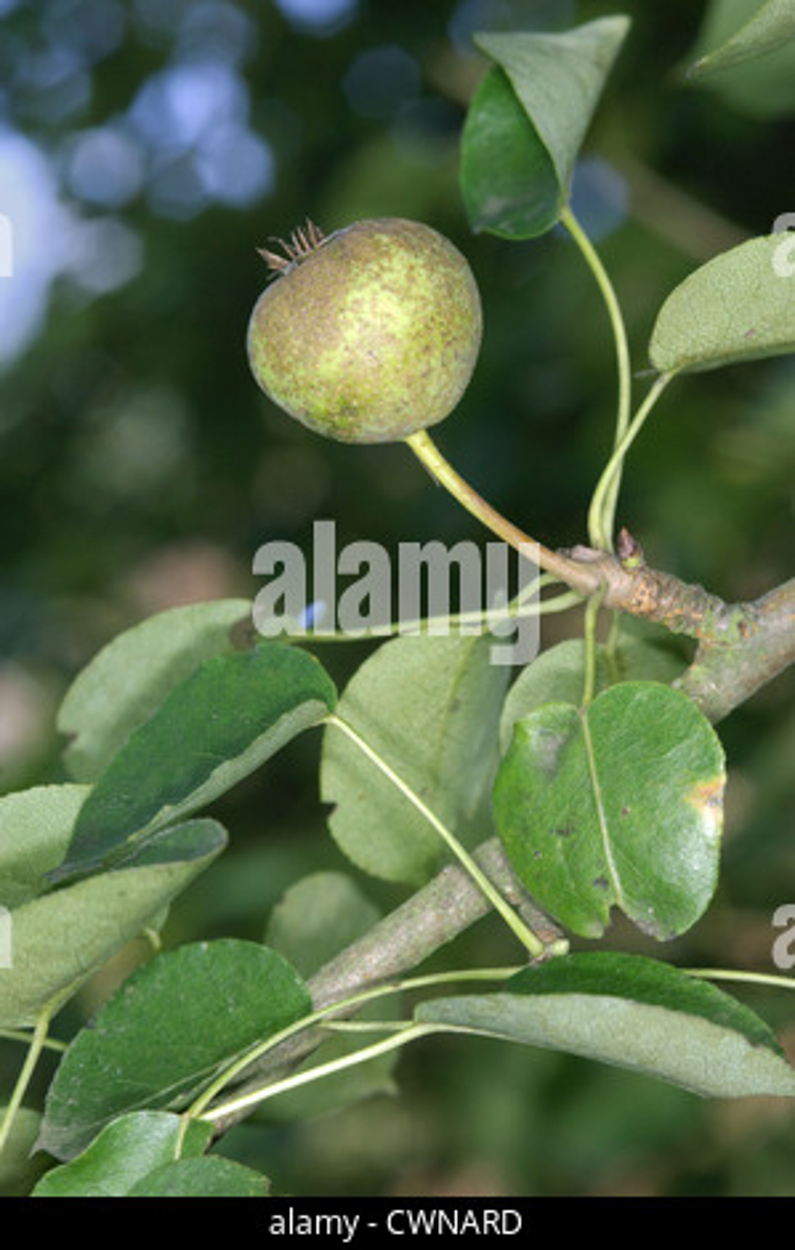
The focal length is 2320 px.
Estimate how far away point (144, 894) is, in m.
0.289
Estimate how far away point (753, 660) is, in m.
0.328
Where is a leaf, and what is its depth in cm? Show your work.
Position in the image: (200, 746)
Edges: (57, 873), (312, 658)
Apparent span = sqrt((312 - 57)**2 + (873 - 658)**2) = 334 px
Actual span ~ 4.3 cm
Distance from the camera = focal length * actual span / apparent span = 2320 * 4.3 / 334 = 29.9 cm
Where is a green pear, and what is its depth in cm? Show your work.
Position in the image: (368, 331)
Edges: (256, 376), (474, 285)
Apparent span = sqrt((474 - 256)**2 + (376 - 285)**2) = 236 px
Actual span ~ 3.2 cm
Distance from the camera = focal length * actual span / apparent span = 2320 * 3.2 / 236 = 31.5 cm
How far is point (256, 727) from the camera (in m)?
0.300
